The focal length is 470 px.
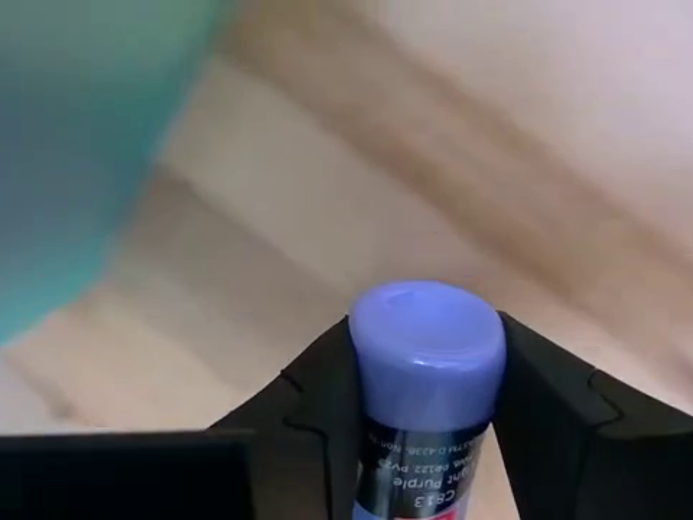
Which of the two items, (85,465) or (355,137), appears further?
(355,137)

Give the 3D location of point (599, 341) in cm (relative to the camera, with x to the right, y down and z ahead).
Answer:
(6.0, 1.9, 10.6)

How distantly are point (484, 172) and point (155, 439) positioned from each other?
0.276ft

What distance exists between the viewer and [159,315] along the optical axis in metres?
0.135

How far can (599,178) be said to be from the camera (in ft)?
0.311

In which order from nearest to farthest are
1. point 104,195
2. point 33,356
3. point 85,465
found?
1. point 85,465
2. point 104,195
3. point 33,356

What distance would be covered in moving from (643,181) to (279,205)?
0.082 meters

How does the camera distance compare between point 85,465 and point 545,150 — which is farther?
point 545,150

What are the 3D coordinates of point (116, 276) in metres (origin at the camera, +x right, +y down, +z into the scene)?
(-0.063, 0.005, 0.135)

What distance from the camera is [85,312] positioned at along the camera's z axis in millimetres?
141

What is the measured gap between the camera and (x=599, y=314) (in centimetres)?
10.4

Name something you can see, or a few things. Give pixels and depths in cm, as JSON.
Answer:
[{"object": "purple-capped bottle", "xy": [425, 347], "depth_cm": 8.3}]

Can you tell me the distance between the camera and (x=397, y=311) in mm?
92

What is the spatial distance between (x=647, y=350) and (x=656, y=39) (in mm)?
67

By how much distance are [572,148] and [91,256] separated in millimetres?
125

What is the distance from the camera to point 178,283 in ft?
0.427

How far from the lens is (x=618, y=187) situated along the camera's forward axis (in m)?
0.094

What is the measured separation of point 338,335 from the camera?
0.297ft
